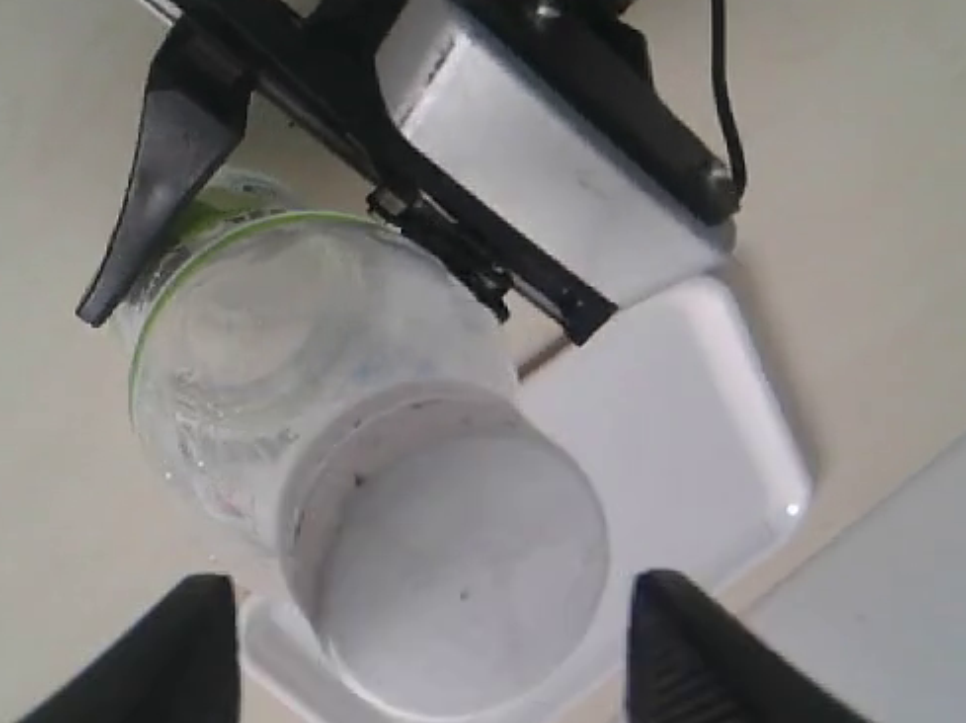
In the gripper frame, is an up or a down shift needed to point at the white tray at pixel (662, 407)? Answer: Down.
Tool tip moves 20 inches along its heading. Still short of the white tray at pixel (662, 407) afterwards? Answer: Nope.
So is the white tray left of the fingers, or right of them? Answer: Right.
